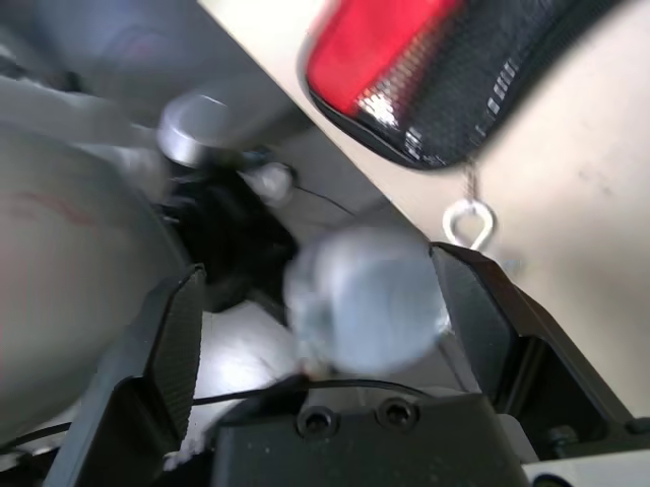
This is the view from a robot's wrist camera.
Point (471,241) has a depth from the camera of 26.2 centimeters.
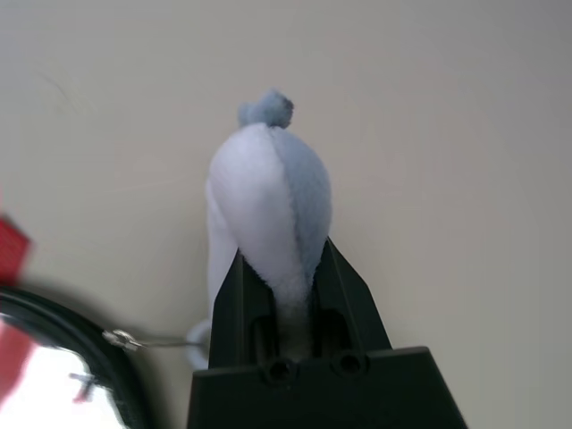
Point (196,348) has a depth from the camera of 15.7 centimeters.
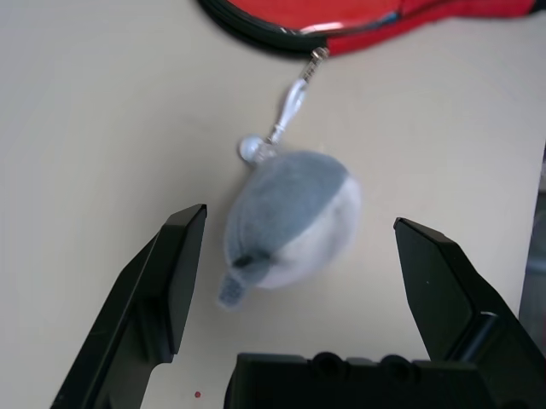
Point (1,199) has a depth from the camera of 26.0 centimeters.
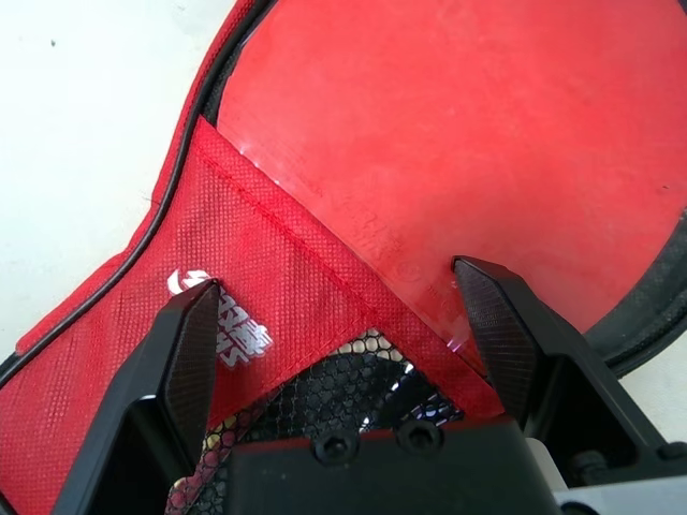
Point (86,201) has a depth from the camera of 14.1 centimeters.
